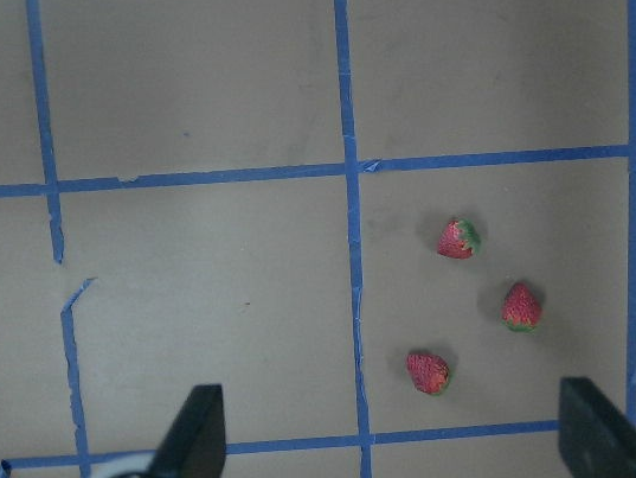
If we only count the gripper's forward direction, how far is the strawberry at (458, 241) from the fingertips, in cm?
27.5 centimetres
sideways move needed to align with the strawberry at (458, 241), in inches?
right: 2.9 inches
